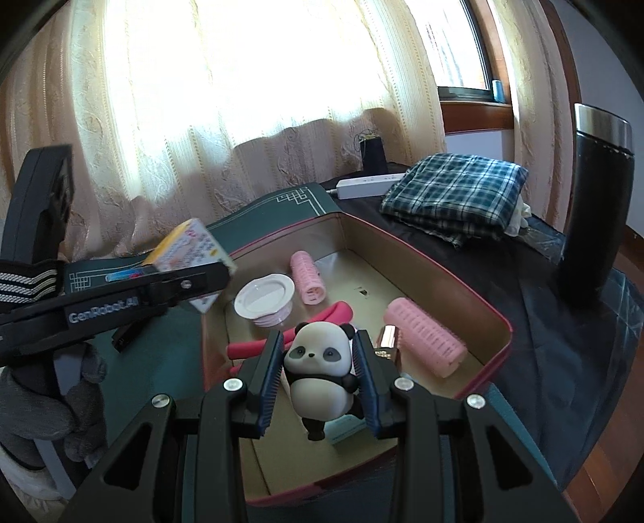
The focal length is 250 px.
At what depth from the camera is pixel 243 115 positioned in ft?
1.498

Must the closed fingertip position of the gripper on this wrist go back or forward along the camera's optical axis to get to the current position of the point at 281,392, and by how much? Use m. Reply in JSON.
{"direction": "forward", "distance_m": 0.051}

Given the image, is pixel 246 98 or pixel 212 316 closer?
pixel 212 316

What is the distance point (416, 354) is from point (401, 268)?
0.276 feet

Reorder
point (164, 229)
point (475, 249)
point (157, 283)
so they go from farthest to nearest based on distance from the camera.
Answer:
point (164, 229), point (475, 249), point (157, 283)

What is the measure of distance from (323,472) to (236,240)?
405mm

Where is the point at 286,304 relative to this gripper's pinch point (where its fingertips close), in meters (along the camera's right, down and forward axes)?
(-0.030, -0.008, 0.104)

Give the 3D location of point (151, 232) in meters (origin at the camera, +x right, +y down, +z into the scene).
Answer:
(-0.408, -0.101, 0.500)

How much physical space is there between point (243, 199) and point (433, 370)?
54.9 centimetres

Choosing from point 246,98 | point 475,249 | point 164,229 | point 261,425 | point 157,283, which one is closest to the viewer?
point 261,425

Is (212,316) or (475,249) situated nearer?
(212,316)

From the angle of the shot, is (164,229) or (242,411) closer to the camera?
(242,411)

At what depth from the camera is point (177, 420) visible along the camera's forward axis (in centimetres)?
6.2

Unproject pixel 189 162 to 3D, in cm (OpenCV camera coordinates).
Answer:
(-28.2, -24.6, 45.2)

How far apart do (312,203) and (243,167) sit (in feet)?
0.669

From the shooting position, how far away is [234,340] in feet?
0.789

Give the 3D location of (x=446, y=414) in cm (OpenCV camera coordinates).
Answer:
(4.3, 4.7, 6.4)

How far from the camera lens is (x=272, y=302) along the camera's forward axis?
0.243 meters

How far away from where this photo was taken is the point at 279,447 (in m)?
0.143

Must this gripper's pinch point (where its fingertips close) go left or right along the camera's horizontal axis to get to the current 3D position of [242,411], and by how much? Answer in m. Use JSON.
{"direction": "left", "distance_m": 0.026}

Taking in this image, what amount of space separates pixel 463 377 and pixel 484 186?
23.3 centimetres

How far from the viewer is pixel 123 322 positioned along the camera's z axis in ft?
0.259

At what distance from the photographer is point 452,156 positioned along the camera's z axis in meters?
0.326

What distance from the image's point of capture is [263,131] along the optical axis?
1.629ft

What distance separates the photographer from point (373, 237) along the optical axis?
246 mm

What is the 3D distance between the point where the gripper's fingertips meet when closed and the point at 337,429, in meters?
0.063

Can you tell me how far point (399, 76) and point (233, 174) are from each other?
45.0 cm
